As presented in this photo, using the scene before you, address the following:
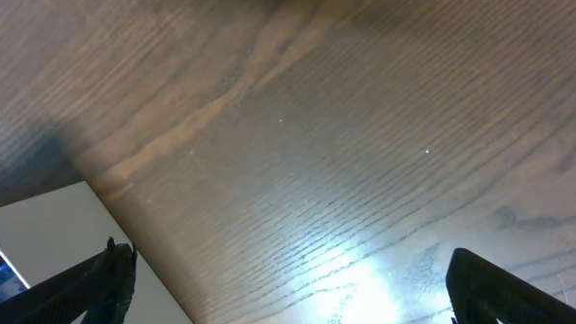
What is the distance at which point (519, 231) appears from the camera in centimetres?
23.6

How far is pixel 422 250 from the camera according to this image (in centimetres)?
25.1

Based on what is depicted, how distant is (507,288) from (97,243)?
0.282 m

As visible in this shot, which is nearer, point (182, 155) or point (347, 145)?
point (347, 145)

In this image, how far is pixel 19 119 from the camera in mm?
285

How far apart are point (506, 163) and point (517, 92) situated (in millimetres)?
51

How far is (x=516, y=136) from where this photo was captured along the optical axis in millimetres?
224

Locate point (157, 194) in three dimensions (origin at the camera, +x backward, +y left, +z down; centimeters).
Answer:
(-27.8, 11.4, 2.8)

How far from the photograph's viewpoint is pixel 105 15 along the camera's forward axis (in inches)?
10.03

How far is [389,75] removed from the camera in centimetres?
23.0

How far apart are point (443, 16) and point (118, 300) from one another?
0.246 metres

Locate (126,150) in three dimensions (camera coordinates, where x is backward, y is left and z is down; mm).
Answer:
(-275, 141, -10)

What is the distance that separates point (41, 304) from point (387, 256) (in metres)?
0.238

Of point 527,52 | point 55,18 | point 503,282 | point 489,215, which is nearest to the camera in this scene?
point 503,282

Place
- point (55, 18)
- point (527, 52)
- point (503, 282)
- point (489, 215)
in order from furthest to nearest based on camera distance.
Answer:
point (55, 18), point (489, 215), point (527, 52), point (503, 282)

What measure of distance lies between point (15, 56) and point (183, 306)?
268 millimetres

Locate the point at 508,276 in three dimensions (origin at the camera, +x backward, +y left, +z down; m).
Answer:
(-0.074, -0.052, 0.027)

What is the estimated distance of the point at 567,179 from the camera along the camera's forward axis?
0.735 feet

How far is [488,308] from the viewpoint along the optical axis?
3.03 inches

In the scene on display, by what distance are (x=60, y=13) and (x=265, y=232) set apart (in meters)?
0.251

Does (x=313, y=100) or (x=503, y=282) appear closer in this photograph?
(x=503, y=282)

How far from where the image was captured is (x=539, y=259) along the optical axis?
0.238 metres

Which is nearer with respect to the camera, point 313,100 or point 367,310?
point 313,100
